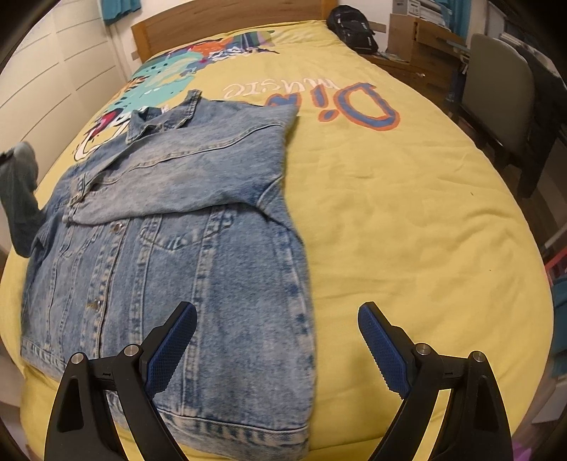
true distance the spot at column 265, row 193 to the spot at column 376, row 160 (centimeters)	15.1
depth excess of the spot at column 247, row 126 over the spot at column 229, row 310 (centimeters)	10.3
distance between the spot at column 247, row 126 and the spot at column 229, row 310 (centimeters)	23.6
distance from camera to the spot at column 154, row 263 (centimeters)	18.9
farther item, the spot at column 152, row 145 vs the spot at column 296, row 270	spot at column 152, row 145
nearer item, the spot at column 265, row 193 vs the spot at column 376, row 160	spot at column 265, row 193
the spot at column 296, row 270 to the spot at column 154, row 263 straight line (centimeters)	13.7
